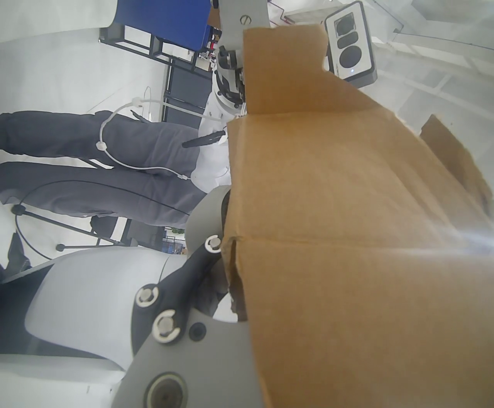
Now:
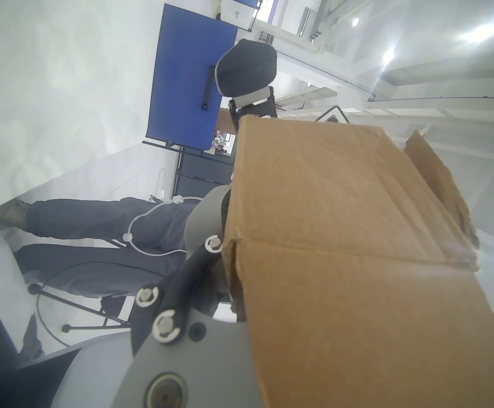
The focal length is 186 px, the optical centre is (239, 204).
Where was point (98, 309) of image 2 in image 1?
[89, 230]
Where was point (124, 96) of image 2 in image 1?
out of view
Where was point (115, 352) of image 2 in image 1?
[94, 263]
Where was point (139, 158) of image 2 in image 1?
[119, 70]
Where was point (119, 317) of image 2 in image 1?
[112, 237]
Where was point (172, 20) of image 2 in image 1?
out of view
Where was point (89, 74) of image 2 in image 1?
out of view
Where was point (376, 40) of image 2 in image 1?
out of view
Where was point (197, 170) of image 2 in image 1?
[189, 93]
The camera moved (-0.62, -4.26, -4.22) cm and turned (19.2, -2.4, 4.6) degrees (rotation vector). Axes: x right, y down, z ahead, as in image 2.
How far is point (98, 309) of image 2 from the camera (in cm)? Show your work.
Same point in image 1: (89, 230)
Lens distortion: too large to triangulate
Depth by eye ~ 127.5 cm
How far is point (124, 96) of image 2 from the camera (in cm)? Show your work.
Same point in image 1: out of view, so can't triangulate
Depth by eye ~ 35.9 cm
